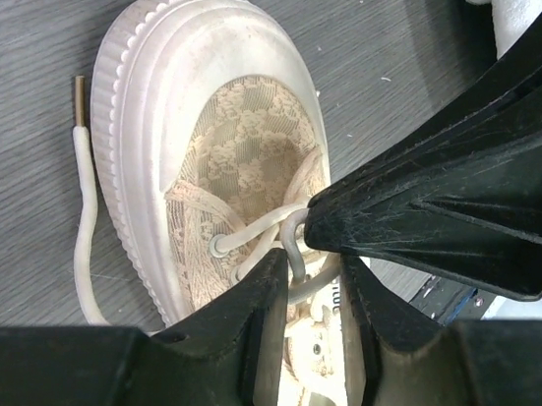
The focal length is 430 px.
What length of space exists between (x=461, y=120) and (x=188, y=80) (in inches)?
3.40

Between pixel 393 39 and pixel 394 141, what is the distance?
0.067m

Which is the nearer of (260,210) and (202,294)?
(202,294)

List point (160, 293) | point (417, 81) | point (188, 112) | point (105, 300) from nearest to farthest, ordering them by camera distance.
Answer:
point (188, 112) → point (160, 293) → point (105, 300) → point (417, 81)

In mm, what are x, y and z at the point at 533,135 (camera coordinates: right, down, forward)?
(65, -17, 99)

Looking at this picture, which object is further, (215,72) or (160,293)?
(160,293)

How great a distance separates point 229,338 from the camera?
2.84 inches

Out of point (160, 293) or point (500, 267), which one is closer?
point (500, 267)

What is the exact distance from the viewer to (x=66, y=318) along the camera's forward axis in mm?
183

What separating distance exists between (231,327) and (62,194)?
4.81 inches

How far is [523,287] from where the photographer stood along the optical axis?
0.131 meters

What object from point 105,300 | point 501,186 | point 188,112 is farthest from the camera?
point 105,300

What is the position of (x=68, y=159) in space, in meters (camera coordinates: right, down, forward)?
(-0.077, -0.017, 0.173)

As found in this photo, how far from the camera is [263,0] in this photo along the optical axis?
0.689ft

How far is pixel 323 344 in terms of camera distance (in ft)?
0.607

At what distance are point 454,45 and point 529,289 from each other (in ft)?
0.799

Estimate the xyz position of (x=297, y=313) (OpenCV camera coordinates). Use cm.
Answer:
(1.1, 4.5, 17.3)

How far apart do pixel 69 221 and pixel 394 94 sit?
209 millimetres

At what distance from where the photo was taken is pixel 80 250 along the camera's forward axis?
0.179 meters

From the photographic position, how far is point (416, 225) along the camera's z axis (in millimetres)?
129

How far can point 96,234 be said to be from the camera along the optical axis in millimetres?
185

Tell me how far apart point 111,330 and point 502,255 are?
0.136 meters

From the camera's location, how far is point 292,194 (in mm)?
179
